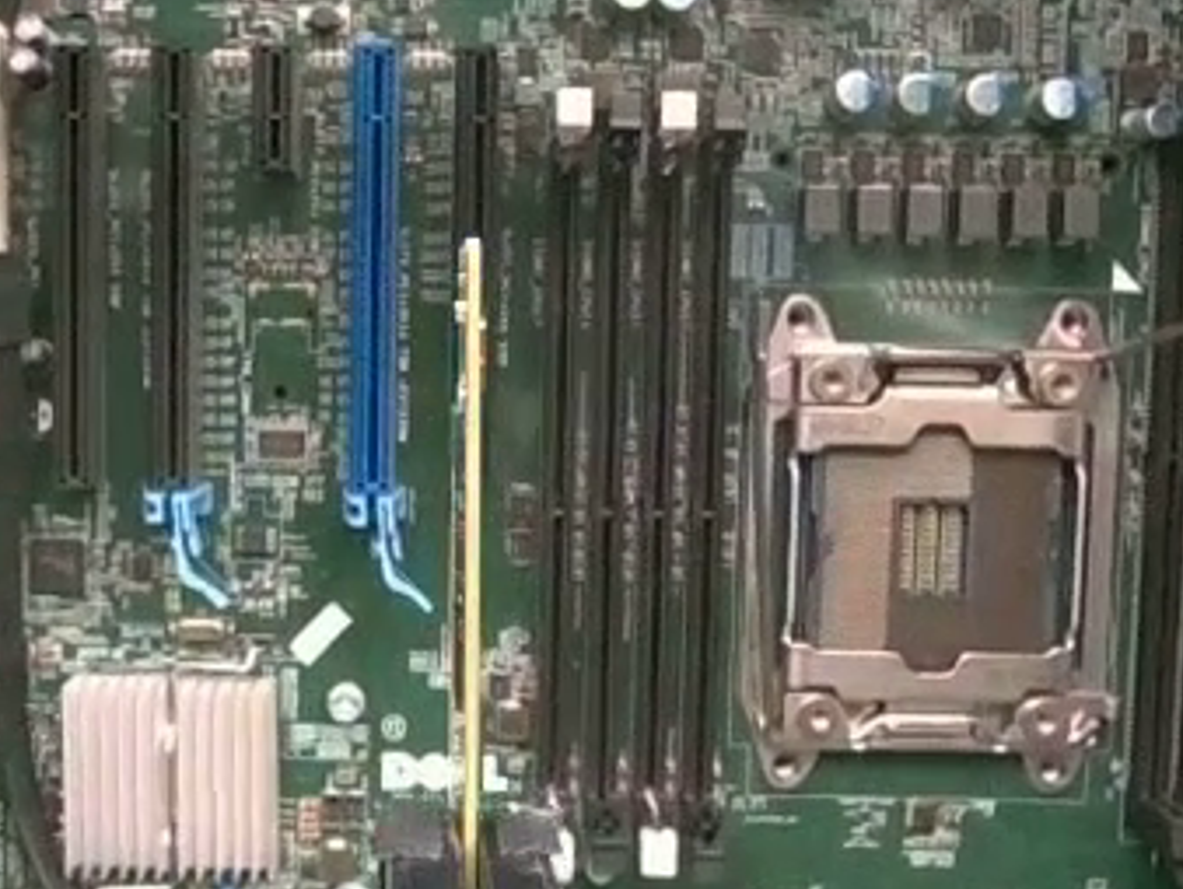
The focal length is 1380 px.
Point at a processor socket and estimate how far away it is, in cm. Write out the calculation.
Pixel: (929, 484)
Opposite edges: (925, 750), (934, 351)
Size in pixels = √((934 − 925)² + (750 − 351)²) = 399 px
Physical size ≈ 8.3 cm
Distance from the camera = focal length × physical size ÷ size in pixels = 1380 × 8.3 ÷ 399 = 28.7 cm
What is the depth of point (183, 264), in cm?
27.9
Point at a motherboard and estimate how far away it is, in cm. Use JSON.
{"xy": [911, 610], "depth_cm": 28.5}
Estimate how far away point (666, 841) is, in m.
0.276
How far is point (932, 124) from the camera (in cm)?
28.1
